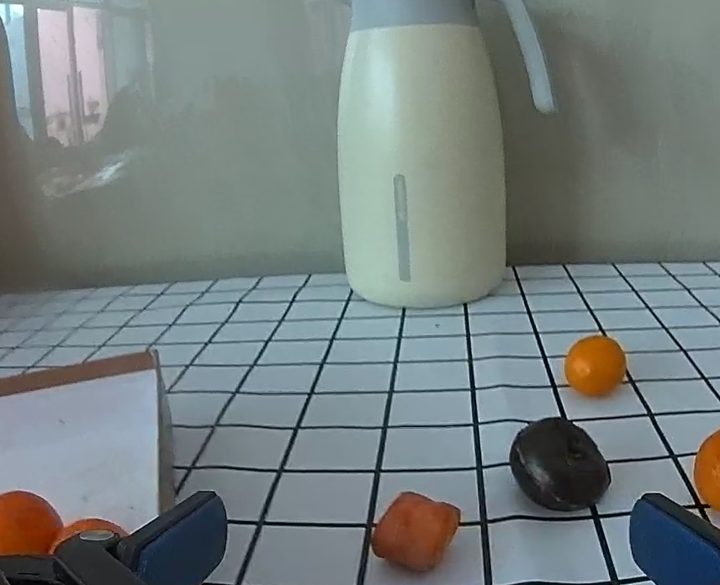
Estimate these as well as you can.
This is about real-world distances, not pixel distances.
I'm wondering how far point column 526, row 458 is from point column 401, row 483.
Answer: It comes to 62 millimetres.
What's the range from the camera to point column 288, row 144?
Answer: The depth is 603 millimetres.
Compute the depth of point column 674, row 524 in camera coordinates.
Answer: 106 millimetres from the camera.
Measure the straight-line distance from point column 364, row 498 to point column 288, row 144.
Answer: Estimated: 416 millimetres.
